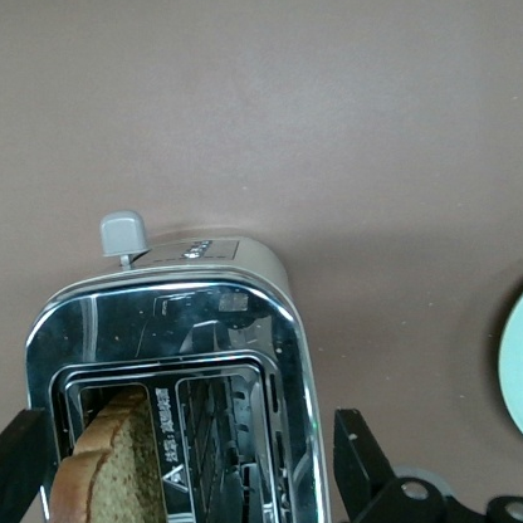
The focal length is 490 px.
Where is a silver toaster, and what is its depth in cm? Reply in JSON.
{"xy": [191, 321], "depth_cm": 24.2}
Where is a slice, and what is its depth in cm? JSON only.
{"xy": [106, 490], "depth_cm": 23.3}
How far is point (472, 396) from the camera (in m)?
0.424
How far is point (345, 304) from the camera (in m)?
0.422
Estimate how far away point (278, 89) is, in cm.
40.7
